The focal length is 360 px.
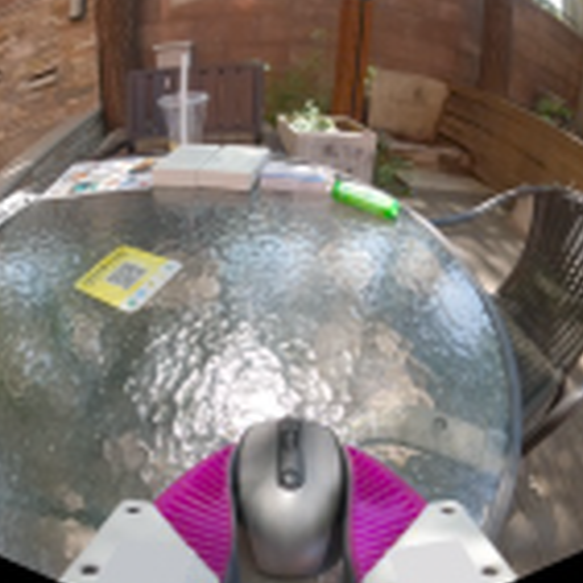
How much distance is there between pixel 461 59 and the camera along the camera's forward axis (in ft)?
9.716

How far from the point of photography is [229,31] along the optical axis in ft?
8.470

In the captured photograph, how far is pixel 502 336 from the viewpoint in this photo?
0.306 metres

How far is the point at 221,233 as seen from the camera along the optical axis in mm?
403

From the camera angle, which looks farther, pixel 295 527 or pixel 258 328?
pixel 258 328

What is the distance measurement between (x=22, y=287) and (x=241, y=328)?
255 mm

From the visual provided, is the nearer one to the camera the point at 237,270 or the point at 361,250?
the point at 237,270

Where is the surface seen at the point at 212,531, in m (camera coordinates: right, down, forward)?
(-0.021, 0.064, 0.080)

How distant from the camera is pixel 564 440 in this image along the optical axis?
3.265ft

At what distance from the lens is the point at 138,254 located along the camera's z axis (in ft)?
1.196

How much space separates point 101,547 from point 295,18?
3.619m

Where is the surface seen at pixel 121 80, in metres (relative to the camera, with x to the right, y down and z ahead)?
(-1.411, -1.819, 2.421)

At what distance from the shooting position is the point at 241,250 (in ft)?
1.250

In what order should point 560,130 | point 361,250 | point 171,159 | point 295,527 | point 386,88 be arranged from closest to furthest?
1. point 295,527
2. point 361,250
3. point 171,159
4. point 560,130
5. point 386,88

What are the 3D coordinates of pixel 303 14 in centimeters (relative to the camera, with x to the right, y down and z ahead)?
(12.5, -256.5, 257.9)

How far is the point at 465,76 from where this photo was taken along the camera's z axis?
121.82 inches

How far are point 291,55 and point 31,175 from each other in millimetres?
2486

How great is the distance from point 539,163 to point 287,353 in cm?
285.6

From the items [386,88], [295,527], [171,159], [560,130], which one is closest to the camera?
[295,527]

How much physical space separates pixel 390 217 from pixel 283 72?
10.416ft

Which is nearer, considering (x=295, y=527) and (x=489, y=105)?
(x=295, y=527)

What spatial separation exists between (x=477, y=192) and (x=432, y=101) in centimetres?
118.4

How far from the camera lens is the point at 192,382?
0.248 meters
